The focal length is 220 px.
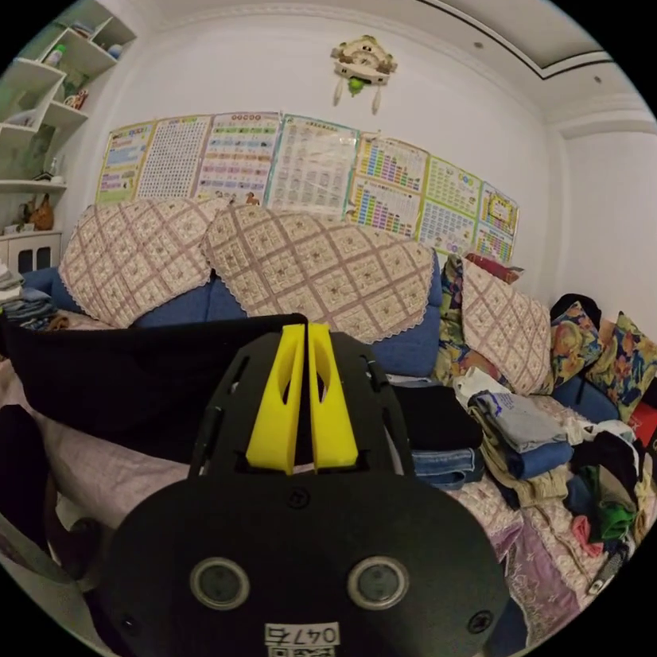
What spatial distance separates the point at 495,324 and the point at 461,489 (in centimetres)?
84.7

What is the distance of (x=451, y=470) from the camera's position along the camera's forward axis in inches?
15.78

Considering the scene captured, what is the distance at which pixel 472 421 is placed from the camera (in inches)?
20.00

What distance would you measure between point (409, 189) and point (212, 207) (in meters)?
1.099

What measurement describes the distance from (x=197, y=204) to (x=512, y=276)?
1.772 meters

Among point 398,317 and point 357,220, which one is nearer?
point 398,317

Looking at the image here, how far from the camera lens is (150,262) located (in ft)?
2.358

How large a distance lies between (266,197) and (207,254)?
0.536 m

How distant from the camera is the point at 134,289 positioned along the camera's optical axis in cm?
69.3

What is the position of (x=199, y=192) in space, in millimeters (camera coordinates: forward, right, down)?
(1015, -739, -790)

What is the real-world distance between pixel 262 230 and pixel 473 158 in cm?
156.3

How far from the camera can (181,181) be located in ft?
3.199

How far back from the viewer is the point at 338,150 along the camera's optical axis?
1.036 meters

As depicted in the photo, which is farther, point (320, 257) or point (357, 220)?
point (357, 220)

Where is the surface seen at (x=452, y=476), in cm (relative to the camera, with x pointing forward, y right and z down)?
(41.0, 29.7, 34.5)

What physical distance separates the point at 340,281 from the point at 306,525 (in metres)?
0.834

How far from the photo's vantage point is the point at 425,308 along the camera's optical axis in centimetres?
92.4

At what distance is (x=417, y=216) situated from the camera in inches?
47.61

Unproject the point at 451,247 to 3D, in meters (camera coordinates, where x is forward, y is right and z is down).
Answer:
(1.290, 0.813, -0.523)

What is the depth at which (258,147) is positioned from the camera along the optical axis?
3.213 ft

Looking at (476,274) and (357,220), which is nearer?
(476,274)
